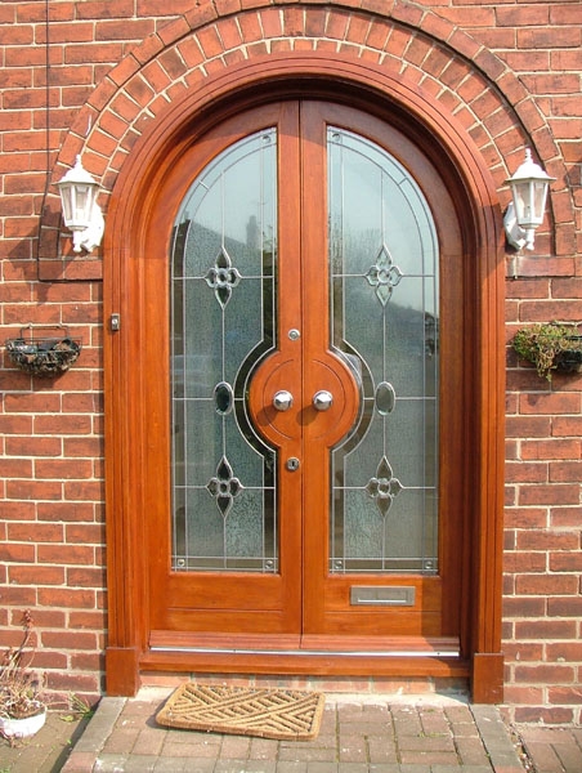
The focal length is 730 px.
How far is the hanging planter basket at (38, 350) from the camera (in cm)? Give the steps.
Edges: (5, 350), (81, 350)
Physical size ~ 35.8 cm
Size in the image = 81 - 5 = 76 px
Depth = focal length * physical size / size in the image = 730 * 35.8 / 76 = 343.9 cm
